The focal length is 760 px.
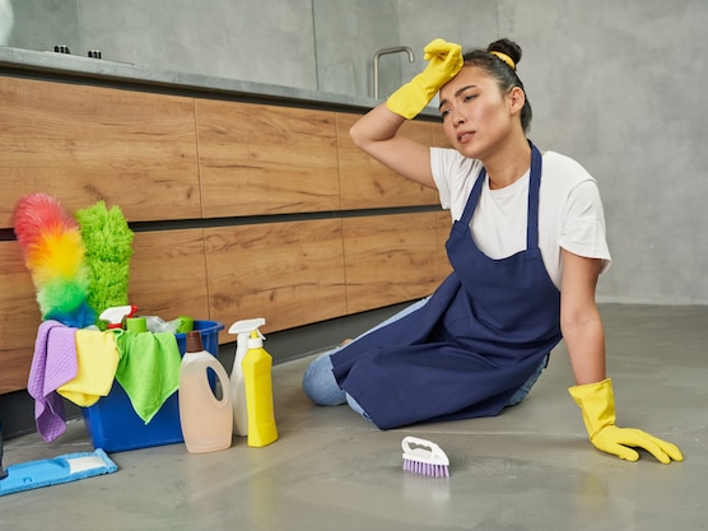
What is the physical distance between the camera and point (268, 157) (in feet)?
8.37

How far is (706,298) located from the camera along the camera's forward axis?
3612 millimetres

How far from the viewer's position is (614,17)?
377cm

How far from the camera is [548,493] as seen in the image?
4.38 ft

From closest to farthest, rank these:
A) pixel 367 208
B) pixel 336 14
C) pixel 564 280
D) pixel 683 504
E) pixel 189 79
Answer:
pixel 683 504 < pixel 564 280 < pixel 189 79 < pixel 367 208 < pixel 336 14

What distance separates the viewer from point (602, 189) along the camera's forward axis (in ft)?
12.9

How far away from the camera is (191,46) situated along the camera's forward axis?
3.44 m

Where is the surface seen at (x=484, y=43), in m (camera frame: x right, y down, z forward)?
(0.73, -1.25, 4.27)

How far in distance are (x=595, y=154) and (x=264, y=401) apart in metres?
2.77

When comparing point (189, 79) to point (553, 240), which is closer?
point (553, 240)

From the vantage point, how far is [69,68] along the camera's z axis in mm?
1938

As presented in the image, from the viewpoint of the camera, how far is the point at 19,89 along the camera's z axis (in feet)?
6.08

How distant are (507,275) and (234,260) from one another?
3.39 feet

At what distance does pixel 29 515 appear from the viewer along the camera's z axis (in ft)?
4.50

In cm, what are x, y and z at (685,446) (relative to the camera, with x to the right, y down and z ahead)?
(68, 37, 156)

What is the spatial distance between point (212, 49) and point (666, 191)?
2.28 meters

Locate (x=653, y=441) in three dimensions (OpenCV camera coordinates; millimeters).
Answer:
(591, 346, 1496)

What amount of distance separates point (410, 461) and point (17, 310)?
1033mm

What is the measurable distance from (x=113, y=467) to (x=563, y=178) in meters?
1.13

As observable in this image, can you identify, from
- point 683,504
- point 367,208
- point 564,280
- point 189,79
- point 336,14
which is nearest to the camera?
point 683,504

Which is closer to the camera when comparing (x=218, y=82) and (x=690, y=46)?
(x=218, y=82)

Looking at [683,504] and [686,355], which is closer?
[683,504]

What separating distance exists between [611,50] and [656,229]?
93 cm
